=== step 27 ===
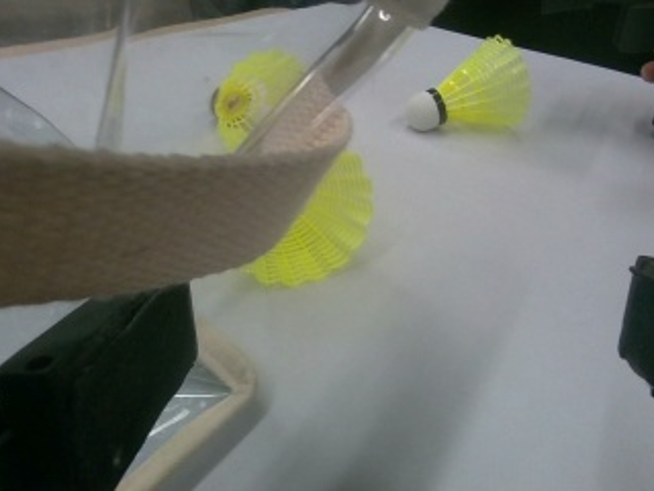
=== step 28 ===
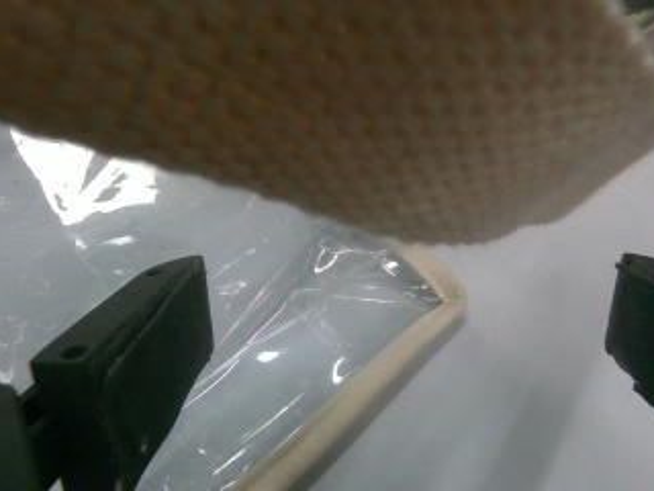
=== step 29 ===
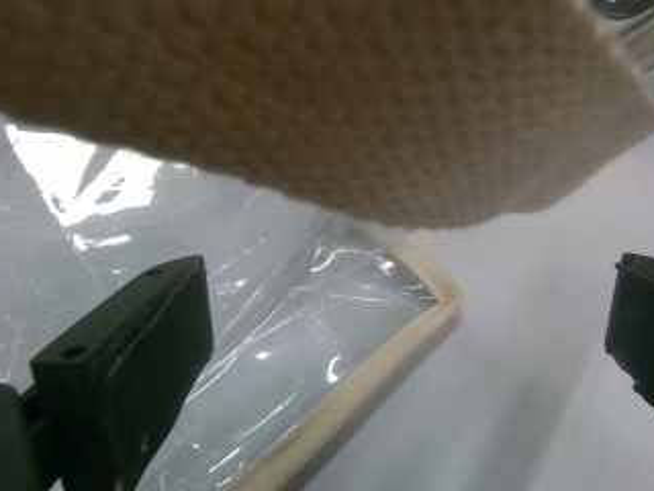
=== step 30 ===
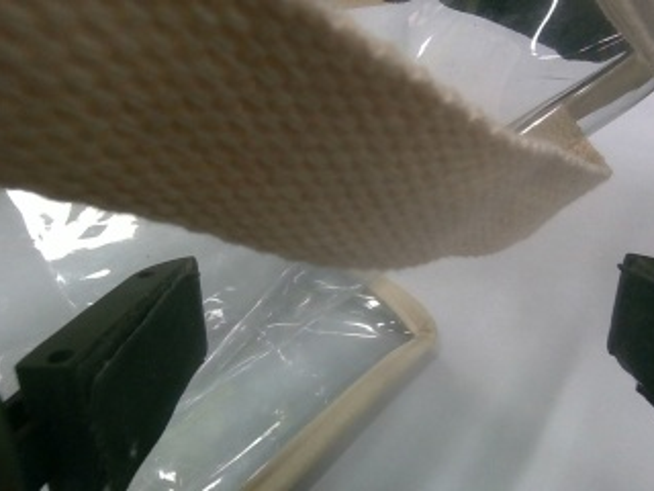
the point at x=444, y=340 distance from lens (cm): 18.9
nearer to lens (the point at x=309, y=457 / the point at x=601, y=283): point at x=309, y=457
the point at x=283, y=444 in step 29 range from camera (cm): 12.7
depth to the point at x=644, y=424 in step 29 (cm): 15.4
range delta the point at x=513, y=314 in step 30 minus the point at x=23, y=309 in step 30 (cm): 3.0
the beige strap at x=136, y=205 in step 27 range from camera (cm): 5.6
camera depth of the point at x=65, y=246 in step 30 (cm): 20.1
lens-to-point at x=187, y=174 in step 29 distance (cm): 22.0
